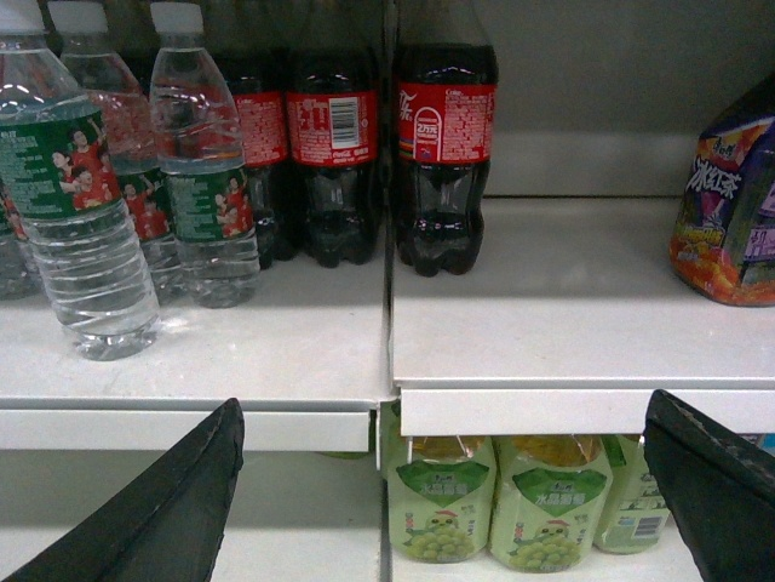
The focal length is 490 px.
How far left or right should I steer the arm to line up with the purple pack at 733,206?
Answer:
right 24.1 cm
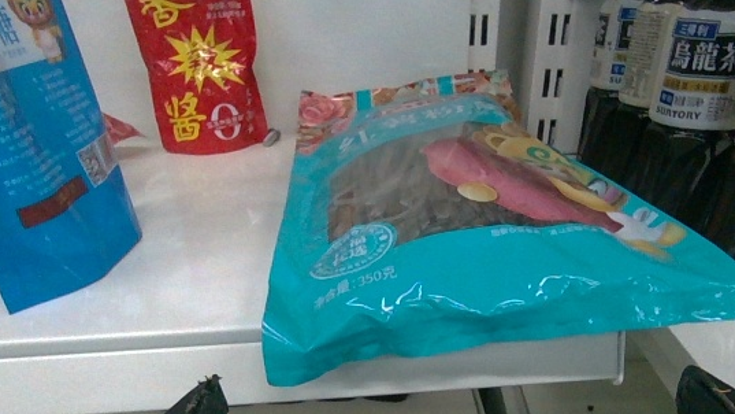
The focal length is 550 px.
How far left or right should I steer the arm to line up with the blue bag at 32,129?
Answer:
left 17.9 cm
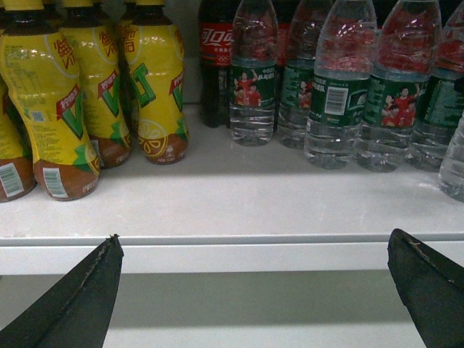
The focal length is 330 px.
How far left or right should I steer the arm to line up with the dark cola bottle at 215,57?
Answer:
left 1.7 cm
